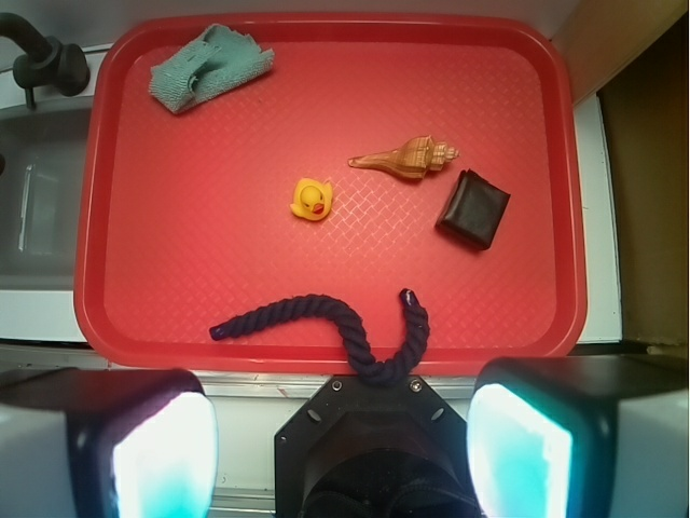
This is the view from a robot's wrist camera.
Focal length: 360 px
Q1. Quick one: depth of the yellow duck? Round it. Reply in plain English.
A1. Around 0.27 m.

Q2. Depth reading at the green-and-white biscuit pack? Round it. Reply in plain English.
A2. There isn't a green-and-white biscuit pack in this view.

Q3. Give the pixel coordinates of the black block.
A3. (474, 209)

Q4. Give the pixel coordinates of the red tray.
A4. (194, 216)

